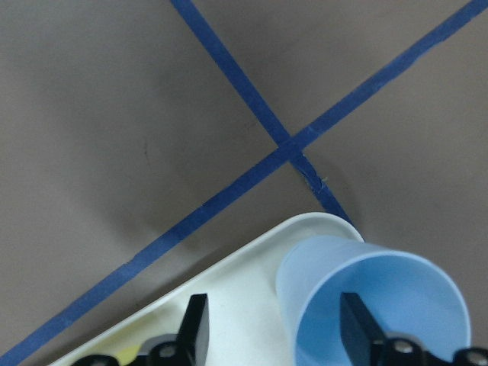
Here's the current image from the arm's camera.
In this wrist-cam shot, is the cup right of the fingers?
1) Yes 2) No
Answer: 1)
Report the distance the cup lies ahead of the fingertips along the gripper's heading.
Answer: 0.9 in
